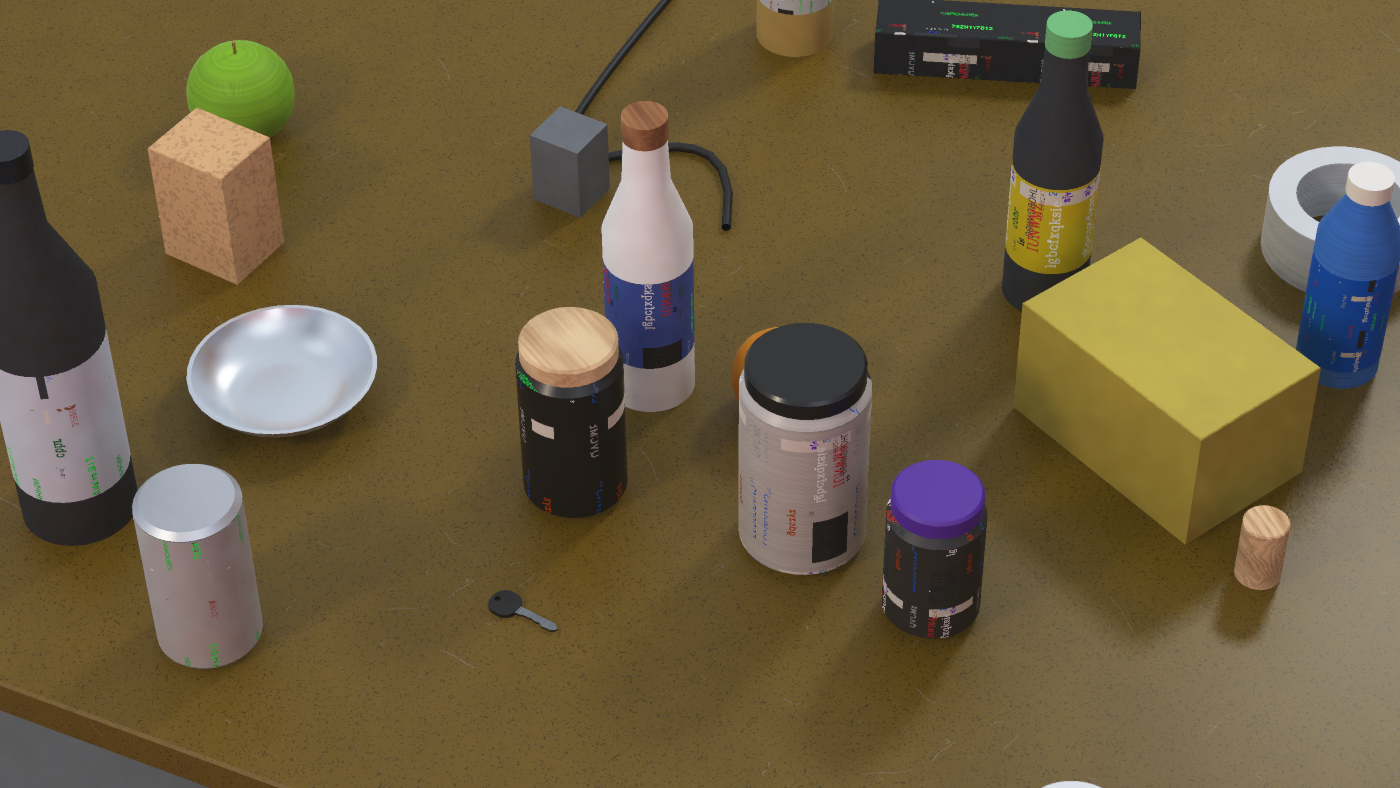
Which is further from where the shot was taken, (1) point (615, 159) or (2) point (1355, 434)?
(1) point (615, 159)

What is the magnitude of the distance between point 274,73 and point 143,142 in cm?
12.2

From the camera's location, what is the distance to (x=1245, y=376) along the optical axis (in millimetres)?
1897

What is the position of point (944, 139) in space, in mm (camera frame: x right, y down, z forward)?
(183, -191, 2228)

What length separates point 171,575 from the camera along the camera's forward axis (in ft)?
5.87

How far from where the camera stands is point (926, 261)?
2127 mm

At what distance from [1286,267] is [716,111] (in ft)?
1.47

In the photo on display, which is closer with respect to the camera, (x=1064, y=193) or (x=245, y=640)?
(x=245, y=640)

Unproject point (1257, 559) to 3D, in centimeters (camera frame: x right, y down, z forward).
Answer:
(35.2, 10.4, 187.3)

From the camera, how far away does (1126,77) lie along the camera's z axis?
2263mm

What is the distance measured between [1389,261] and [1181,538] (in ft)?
0.76

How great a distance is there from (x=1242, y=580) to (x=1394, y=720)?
0.14 meters

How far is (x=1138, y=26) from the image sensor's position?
7.424ft

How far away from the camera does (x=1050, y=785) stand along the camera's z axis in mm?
1628

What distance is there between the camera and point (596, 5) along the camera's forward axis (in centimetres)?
235.5

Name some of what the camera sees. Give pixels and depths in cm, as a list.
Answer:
- can (198, 565): 178.2 cm
- block (570, 161): 213.3 cm

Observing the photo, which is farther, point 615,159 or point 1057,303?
point 615,159

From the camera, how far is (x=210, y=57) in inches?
86.31
